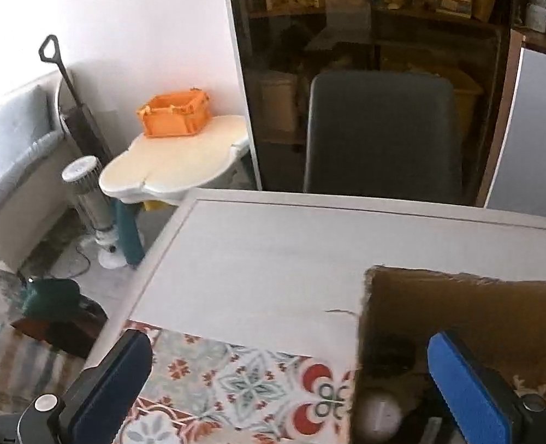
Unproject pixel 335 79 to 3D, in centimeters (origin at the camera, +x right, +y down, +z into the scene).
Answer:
(14.6, -34.4, 74.6)

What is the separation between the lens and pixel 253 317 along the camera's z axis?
16.09 inches

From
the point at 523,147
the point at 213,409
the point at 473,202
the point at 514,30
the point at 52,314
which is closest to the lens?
the point at 213,409

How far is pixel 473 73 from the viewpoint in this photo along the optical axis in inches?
34.21

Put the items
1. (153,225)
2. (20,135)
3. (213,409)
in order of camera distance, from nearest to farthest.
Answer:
(213,409) < (153,225) < (20,135)

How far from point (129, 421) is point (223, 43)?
1.409 metres

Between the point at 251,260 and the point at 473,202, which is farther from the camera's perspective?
the point at 473,202

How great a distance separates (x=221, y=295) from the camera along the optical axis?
1.449 ft

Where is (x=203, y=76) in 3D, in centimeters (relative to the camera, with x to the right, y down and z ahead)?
(-32.3, -67.2, 142.4)

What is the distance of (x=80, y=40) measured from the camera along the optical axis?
141.0cm

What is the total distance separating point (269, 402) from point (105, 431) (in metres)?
0.289

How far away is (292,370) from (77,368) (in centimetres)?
34.9

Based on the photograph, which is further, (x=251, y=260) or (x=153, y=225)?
(x=153, y=225)

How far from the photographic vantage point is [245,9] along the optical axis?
90.3 centimetres

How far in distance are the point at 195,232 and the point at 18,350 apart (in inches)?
13.66

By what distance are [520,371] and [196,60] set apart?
1.562 metres

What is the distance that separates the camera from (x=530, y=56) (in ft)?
2.017

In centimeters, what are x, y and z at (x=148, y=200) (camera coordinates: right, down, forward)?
(-47.6, -8.4, 121.9)

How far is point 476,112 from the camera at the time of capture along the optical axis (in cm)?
94.2

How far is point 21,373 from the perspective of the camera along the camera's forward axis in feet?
1.133

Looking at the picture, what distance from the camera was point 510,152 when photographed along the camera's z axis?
0.811m

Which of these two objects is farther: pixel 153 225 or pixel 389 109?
pixel 153 225

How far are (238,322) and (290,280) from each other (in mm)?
90
